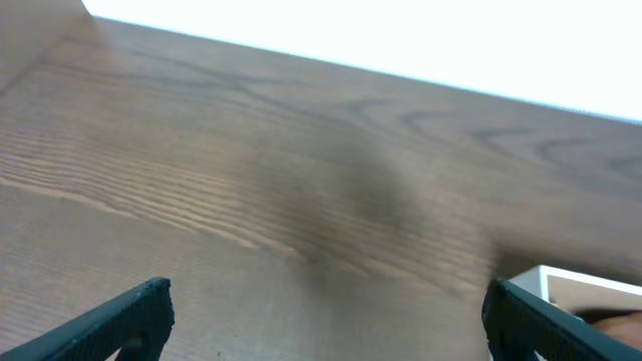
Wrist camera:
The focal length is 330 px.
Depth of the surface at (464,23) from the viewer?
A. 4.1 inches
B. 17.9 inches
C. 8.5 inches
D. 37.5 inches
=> B. 17.9 inches
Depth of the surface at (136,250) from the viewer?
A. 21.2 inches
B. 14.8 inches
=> B. 14.8 inches
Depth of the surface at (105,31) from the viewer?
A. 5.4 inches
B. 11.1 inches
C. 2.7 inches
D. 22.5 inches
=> D. 22.5 inches
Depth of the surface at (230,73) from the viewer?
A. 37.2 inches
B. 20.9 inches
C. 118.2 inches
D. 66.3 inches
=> B. 20.9 inches
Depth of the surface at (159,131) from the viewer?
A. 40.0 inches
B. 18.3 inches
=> B. 18.3 inches
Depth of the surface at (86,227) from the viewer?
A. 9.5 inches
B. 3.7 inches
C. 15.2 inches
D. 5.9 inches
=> C. 15.2 inches
